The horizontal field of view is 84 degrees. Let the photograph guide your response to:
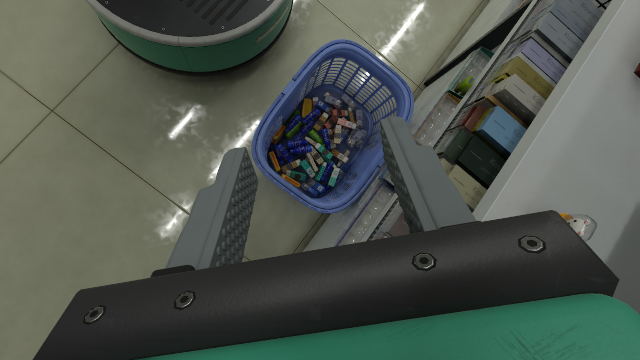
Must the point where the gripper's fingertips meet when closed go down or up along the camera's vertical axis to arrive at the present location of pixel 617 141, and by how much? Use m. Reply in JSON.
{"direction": "up", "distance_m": 0.028}

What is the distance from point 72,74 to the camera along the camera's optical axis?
1.034m

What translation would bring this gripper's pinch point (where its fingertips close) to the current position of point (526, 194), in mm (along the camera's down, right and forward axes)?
(28, 208, 192)

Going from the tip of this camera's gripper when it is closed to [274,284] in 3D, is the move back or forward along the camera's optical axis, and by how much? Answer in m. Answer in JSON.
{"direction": "back", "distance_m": 0.090}

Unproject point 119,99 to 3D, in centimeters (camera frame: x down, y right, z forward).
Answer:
(-23.8, -59.2, 105.1)

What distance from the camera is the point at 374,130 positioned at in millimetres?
1151

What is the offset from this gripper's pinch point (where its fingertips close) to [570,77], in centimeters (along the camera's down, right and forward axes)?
(-9.9, 27.4, 22.3)

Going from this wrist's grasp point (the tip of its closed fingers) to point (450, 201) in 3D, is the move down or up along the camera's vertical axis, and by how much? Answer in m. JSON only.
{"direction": "down", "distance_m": 0.019}

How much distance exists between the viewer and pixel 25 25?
1023 mm

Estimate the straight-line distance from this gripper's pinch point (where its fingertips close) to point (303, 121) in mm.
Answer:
955

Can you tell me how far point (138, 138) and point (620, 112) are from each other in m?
1.088

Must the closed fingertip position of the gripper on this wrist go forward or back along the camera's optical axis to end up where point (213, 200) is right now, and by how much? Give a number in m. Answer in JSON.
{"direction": "back", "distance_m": 0.037}

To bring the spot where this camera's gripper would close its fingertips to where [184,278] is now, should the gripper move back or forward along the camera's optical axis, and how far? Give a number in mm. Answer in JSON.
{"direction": "back", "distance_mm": 83}

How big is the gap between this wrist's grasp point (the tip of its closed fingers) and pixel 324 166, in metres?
0.940

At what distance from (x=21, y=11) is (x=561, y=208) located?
4.551ft

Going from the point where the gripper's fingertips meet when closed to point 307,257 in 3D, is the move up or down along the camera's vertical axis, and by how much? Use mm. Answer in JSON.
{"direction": "down", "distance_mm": 30}

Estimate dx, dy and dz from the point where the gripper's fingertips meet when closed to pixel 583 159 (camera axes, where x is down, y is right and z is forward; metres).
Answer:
(-0.008, 0.277, 0.208)

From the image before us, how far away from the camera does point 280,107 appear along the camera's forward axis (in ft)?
2.974

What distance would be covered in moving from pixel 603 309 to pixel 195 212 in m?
0.112

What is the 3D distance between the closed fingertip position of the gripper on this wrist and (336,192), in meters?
0.890
